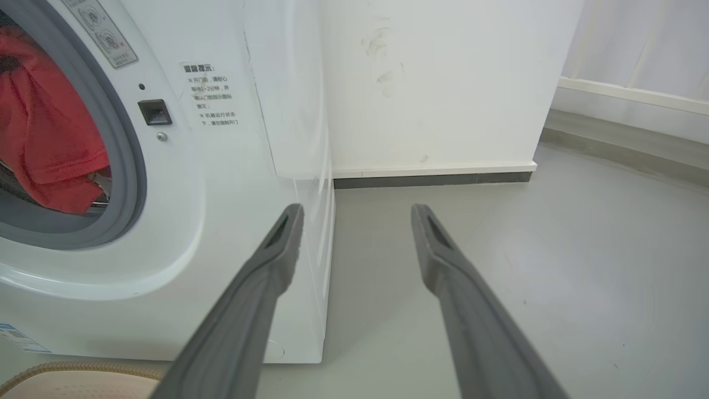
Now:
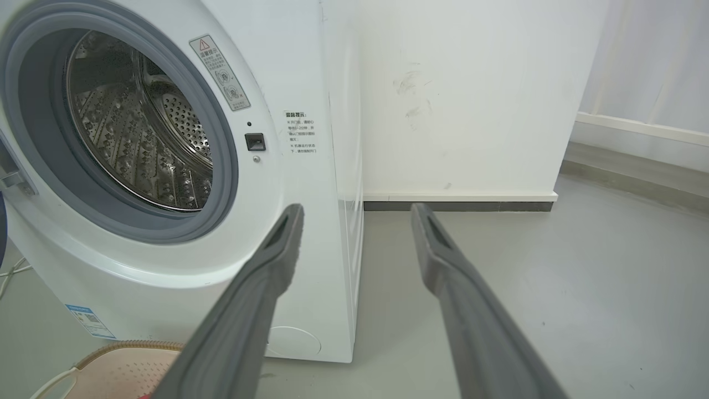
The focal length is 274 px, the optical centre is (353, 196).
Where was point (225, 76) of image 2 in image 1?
[93, 16]
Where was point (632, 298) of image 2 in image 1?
[613, 270]
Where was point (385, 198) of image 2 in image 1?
[357, 174]
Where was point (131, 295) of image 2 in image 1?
[51, 308]
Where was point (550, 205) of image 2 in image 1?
[529, 175]
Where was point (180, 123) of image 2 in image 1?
hidden
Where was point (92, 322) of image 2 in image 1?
[18, 338]
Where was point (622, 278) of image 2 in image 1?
[602, 249]
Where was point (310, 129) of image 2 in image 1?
[224, 91]
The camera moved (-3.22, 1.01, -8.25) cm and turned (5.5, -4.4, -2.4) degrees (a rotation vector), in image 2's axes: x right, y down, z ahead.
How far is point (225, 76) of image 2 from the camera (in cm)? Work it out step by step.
Same point in image 1: (93, 16)
Lens distortion: too large to triangulate
Estimated depth ≈ 30.3 cm
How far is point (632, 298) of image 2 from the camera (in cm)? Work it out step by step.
Same point in image 1: (613, 270)
Lens distortion: too large to triangulate
Estimated depth ≈ 64.9 cm
